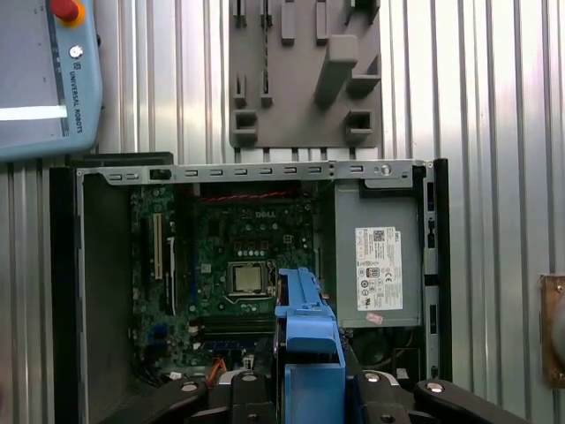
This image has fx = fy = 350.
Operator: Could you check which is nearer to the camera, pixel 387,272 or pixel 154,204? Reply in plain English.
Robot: Going with pixel 387,272.
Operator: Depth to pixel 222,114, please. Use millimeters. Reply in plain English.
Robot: Roughly 481 mm from the viewpoint.
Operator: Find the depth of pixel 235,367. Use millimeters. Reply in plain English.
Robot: It's about 449 mm away.
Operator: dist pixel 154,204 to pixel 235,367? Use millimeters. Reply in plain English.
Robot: Approximately 239 mm.
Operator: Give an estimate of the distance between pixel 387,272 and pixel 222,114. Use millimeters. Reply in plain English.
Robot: Approximately 307 mm.
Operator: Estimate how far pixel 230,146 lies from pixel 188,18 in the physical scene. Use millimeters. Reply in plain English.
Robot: Just about 190 mm.
